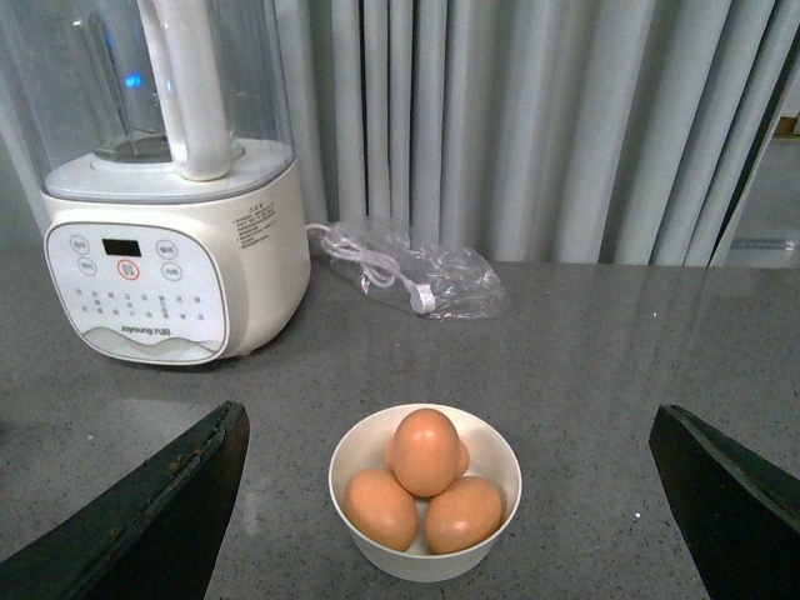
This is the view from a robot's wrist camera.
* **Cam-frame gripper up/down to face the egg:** Down
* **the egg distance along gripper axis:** 0.134 metres
